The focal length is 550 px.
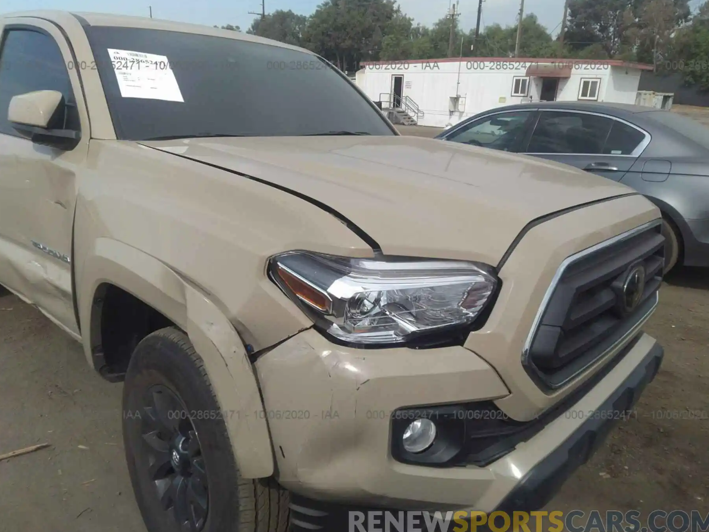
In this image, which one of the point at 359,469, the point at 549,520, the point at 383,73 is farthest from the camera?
the point at 383,73

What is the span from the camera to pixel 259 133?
101 inches

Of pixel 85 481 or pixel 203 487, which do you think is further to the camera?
pixel 85 481

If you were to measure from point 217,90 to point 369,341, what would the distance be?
5.78 feet

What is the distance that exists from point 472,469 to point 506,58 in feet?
104

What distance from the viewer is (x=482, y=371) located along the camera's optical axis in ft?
4.50

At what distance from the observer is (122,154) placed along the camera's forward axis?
6.69ft

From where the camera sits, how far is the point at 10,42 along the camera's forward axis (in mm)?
2890

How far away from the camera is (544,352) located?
4.72 ft

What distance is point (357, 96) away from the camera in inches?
135

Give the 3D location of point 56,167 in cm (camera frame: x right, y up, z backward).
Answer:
(-122, 40, -228)

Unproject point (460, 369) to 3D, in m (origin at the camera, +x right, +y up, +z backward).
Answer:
(0.26, -0.25, -1.36)

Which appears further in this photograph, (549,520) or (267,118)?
(267,118)

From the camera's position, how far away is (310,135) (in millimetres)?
2747

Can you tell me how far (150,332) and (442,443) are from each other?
3.93 ft

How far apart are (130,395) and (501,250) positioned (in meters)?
1.34

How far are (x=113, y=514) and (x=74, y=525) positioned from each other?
137 millimetres

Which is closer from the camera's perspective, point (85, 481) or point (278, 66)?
point (85, 481)

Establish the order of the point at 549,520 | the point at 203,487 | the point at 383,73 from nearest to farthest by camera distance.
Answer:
1. the point at 203,487
2. the point at 549,520
3. the point at 383,73

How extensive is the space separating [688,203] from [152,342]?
170 inches

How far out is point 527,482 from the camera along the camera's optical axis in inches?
57.3

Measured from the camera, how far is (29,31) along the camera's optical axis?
8.93 ft

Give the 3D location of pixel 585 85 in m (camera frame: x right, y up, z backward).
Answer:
(12.24, 9.58, -29.41)
